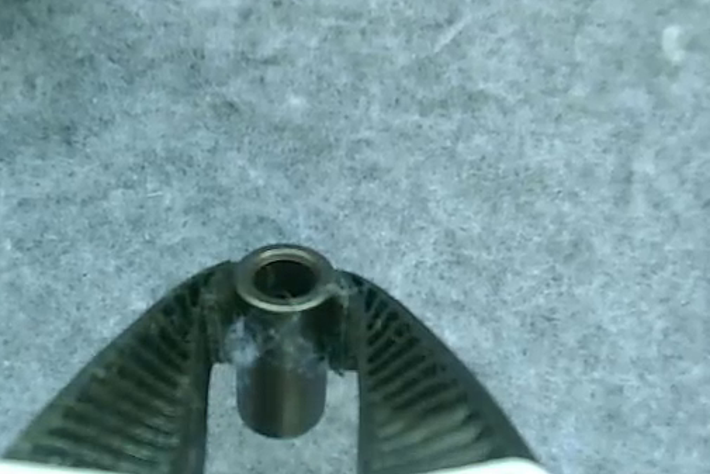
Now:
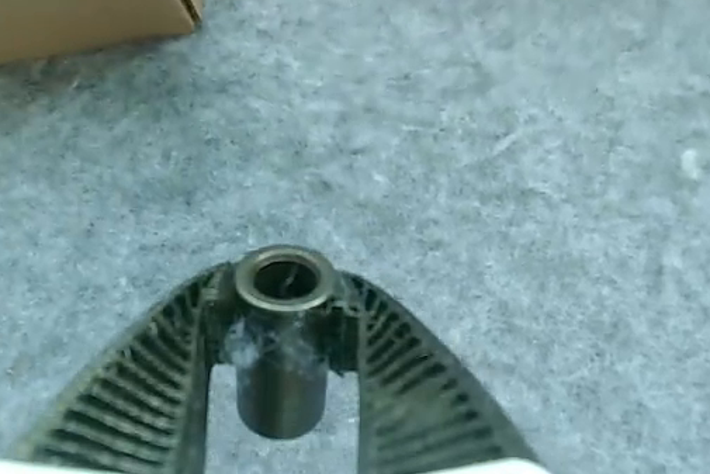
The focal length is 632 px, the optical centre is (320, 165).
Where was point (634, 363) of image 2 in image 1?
[595, 285]
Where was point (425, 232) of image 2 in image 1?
[357, 157]
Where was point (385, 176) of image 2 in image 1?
[305, 90]
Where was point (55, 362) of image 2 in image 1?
out of view
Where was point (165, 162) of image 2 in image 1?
[29, 91]
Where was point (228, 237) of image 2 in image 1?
[122, 181]
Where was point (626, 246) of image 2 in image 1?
[591, 152]
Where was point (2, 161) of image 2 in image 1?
out of view
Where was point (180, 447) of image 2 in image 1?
on the gripper
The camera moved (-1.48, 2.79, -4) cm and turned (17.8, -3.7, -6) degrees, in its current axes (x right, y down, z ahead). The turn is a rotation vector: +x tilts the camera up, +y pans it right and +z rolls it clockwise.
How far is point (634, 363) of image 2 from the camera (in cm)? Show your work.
Same point in image 1: (595, 285)
Lens distortion: small
With the camera's turn undone = (595, 285) rotated by (-17.8, 3.7, 6) degrees = (657, 554)
Disparity in y = 554 − 363 = 191 px
Pixels from centre = 554 − 165 = 389 px
Depth = (focal length × move down − pixels from centre × move ahead) / disparity = (632 × 2.79 − 389 × (-4)) / 191 = (1763.28 − (-1556)) / 191 = 3319.28 / 191 = 17.4 cm
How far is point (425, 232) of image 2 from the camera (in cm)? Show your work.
Same point in image 1: (357, 157)
Lens distortion: small
With the camera's turn undone = (357, 157) rotated by (-17.8, 3.7, 6) degrees = (391, 366)
Disparity in y = 366 − 232 = 134 px
Pixels from centre = 366 − 165 = 201 px
Depth = (focal length × move down − pixels from centre × move ahead) / disparity = (632 × 2.79 − 201 × (-4)) / 134 = (1763.28 − (-804)) / 134 = 2567.28 / 134 = 19.2 cm
